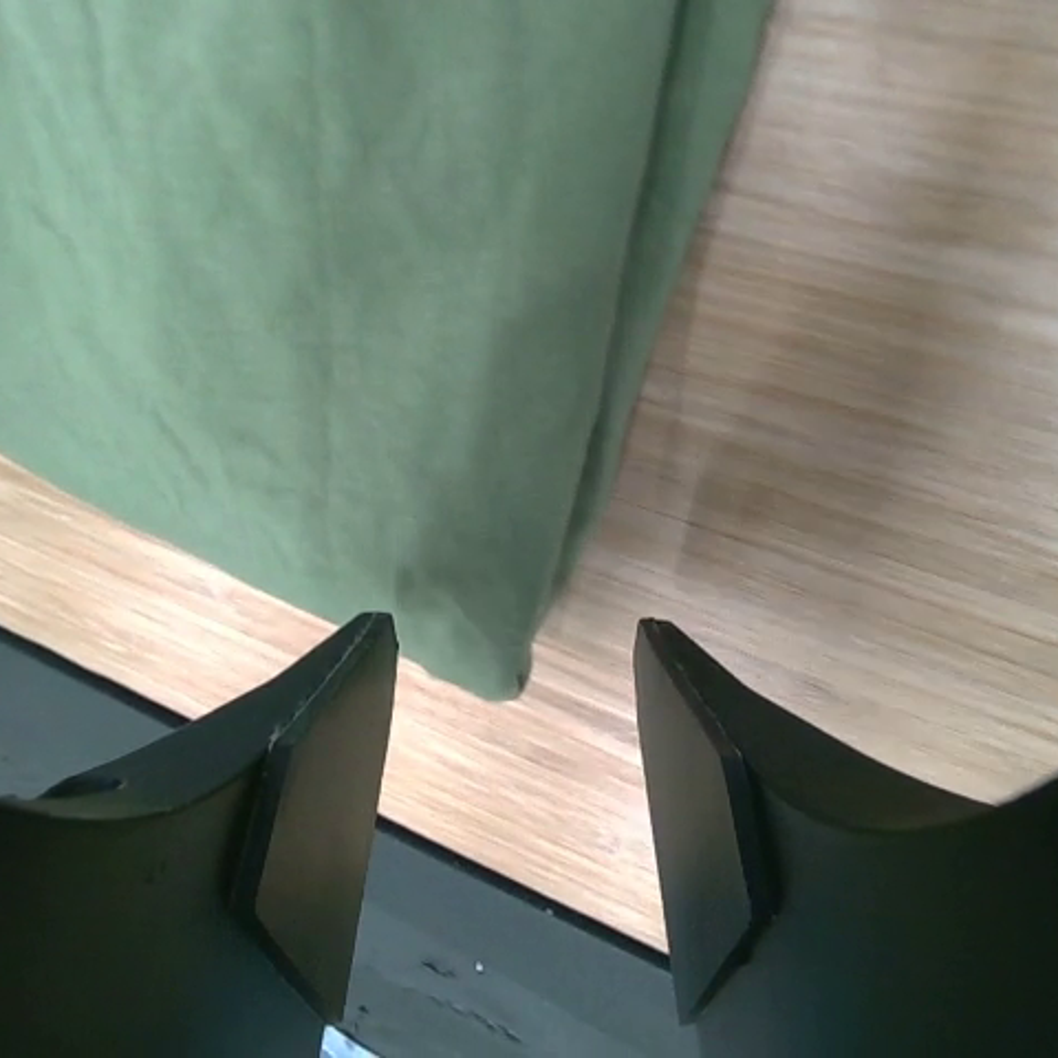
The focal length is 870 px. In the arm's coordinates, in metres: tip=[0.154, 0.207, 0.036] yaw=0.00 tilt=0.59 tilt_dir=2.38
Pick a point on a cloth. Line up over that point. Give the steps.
Cloth: at (305, 276)
Going straight down, the gripper lands at: (529, 609)
Gap right in the image ≈ -0.036 m
Gap up in the image ≈ 0.057 m
Image right, in the arm's axes = (cos(yaw), sin(yaw)) = (cos(0.00), sin(0.00)) = (1.000, 0.000)
Image up, in the arm's axes = (-sin(yaw), cos(yaw)) = (0.000, 1.000)
Move = gap right · image right + gap up · image up = -0.036 · (1.000, 0.000) + 0.057 · (0.000, 1.000) = (-0.036, 0.057) m
Goal = tip + move = (0.154, 0.207) + (-0.036, 0.057) = (0.118, 0.264) m
Distance to move = √((-0.036)² + 0.057²) = 0.067 m
Already lined up (within 0.02 m)? 0.067 ≥ 0.02, so no
